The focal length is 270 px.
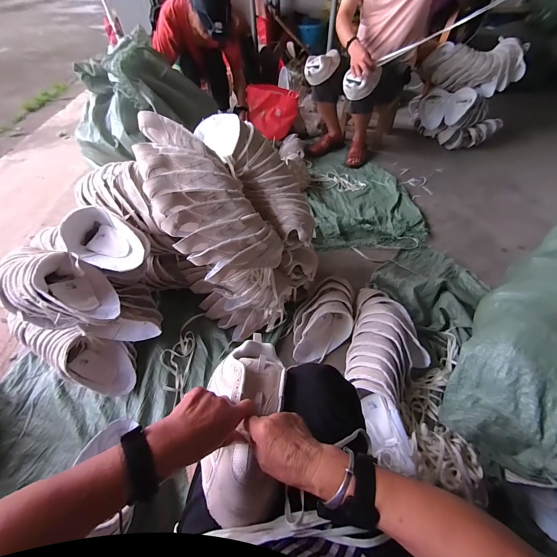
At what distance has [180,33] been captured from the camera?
138.5 centimetres

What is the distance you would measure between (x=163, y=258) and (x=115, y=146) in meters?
0.567

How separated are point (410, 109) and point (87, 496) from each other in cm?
257.5

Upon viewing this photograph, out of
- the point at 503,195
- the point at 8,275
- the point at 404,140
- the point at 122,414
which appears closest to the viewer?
the point at 8,275

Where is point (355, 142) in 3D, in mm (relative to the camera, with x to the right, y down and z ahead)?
(476, -840, 1689)

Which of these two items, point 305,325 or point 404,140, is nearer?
point 305,325

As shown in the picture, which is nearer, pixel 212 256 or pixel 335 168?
pixel 212 256

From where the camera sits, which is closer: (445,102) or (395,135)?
(445,102)

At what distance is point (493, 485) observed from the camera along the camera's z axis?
26.22 inches

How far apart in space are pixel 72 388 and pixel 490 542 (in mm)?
1042

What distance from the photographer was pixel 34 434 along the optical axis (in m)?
0.785

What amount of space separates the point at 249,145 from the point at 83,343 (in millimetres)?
775

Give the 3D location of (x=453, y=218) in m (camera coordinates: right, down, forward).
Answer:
(0.923, -0.319, 1.442)

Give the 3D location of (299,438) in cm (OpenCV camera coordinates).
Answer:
(2.7, 20.2, 34.5)

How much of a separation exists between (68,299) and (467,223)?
1.650m

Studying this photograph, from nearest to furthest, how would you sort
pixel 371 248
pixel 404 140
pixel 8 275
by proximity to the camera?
pixel 8 275 → pixel 371 248 → pixel 404 140

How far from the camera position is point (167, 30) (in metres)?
1.352

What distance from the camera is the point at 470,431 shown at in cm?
57.2

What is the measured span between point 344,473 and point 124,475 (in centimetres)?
23.2

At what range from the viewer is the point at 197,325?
0.988 metres

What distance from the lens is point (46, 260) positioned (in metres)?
0.659

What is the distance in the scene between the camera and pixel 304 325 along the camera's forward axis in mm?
906

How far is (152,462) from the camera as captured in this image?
0.287 metres
